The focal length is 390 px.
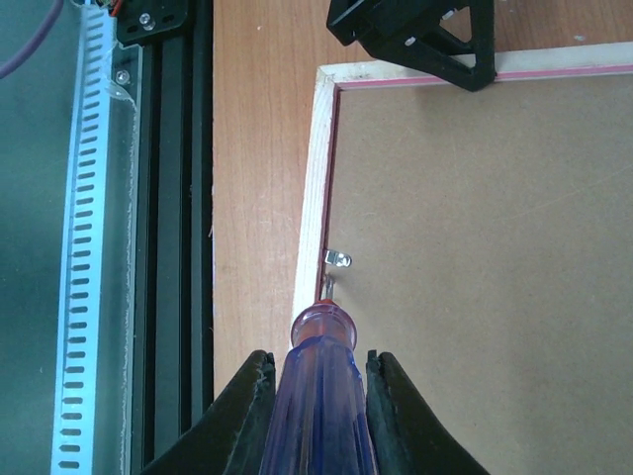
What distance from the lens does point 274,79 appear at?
0.289 m

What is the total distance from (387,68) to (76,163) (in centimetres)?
26.5

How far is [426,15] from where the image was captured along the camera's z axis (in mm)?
180

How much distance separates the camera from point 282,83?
0.940 feet

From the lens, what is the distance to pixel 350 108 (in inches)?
10.53

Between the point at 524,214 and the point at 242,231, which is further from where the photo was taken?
the point at 242,231

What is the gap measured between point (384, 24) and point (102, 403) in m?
0.307

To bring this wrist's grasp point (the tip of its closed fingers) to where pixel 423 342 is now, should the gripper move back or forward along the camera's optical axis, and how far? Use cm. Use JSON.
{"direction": "forward", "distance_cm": 13.4}

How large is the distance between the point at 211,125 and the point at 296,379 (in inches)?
10.44

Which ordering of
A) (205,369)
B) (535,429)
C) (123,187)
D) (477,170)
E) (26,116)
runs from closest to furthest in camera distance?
(535,429), (477,170), (205,369), (123,187), (26,116)

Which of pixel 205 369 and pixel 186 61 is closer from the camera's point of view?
pixel 205 369

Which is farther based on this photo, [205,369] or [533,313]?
[205,369]

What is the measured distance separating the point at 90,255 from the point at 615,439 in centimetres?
36.0

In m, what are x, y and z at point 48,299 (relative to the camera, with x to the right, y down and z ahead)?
(-0.217, 0.052, 0.310)

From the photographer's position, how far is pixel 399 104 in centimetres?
25.8

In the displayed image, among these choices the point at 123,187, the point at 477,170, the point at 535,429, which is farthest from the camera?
the point at 123,187

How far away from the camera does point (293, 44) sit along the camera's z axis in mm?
290

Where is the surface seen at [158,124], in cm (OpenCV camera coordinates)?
(-12.8, -9.0, 31.2)

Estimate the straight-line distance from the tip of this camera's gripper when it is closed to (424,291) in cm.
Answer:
15.3

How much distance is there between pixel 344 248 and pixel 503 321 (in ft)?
0.337

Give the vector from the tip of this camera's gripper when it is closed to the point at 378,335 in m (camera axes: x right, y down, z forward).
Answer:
(0.037, 0.029, 0.142)

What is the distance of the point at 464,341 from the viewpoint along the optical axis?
224mm

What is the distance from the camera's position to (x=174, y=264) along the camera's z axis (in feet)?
0.932

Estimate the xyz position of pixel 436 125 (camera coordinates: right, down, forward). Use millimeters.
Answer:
(78, -71, 249)

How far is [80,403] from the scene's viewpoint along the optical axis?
0.285 meters

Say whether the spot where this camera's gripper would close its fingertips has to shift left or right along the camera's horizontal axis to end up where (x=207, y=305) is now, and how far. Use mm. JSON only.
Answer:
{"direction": "left", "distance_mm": 79}

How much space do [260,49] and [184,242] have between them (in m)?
0.158
